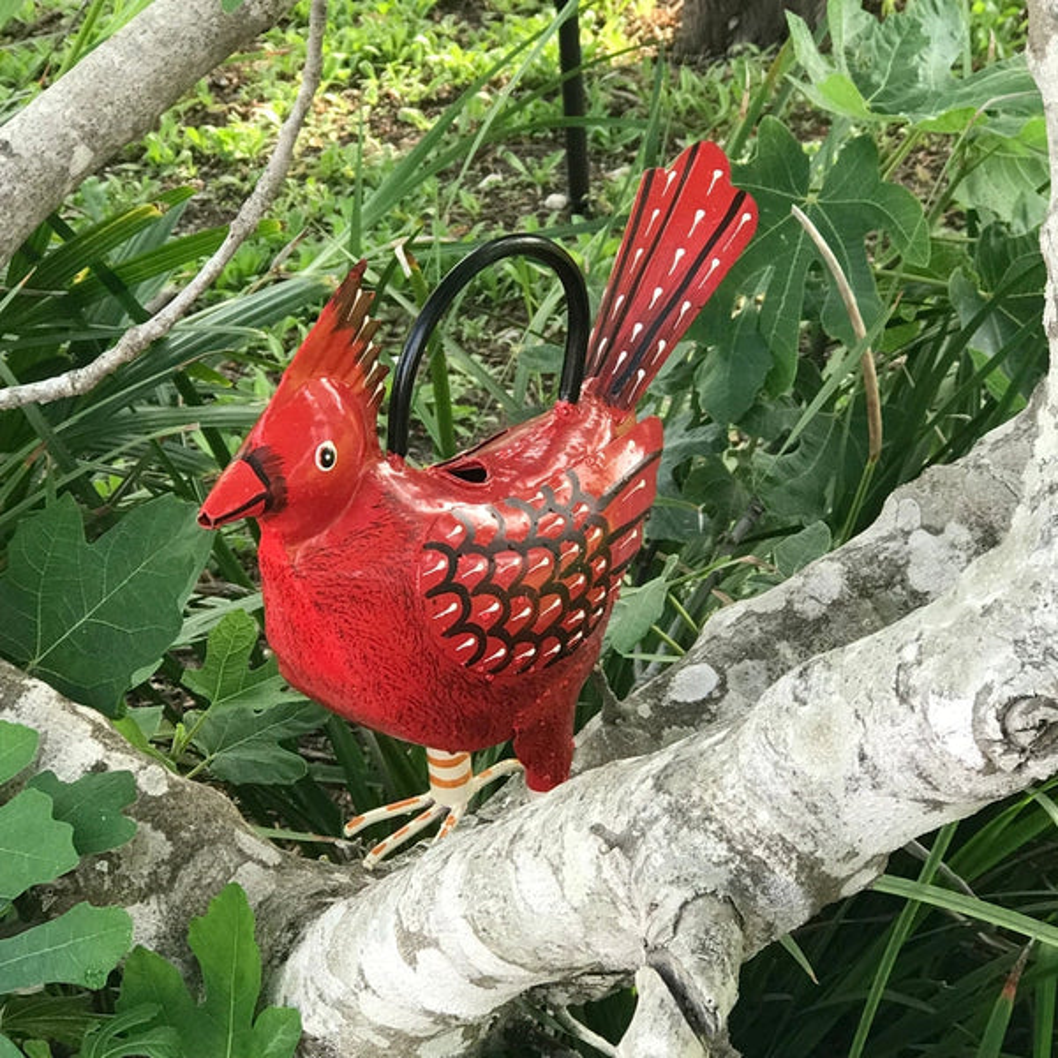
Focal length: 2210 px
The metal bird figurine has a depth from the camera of 96 centimetres.
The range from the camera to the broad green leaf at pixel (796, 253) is 121 centimetres.
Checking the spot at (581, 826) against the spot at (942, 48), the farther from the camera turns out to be the spot at (942, 48).
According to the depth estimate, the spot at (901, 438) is 132 centimetres from the camera.
